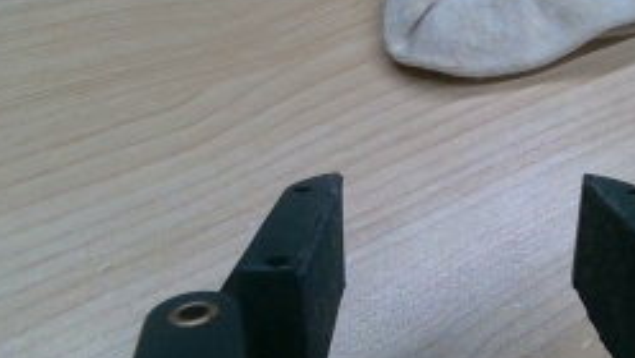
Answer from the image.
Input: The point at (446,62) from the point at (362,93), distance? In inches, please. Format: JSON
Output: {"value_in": 1.1}
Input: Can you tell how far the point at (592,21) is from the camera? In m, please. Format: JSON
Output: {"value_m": 0.170}
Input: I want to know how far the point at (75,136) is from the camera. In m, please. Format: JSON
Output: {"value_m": 0.173}
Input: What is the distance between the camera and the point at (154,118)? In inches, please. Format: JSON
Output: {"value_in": 6.9}
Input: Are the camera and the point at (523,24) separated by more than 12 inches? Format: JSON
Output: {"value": false}
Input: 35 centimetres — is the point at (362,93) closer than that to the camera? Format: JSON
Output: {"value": true}
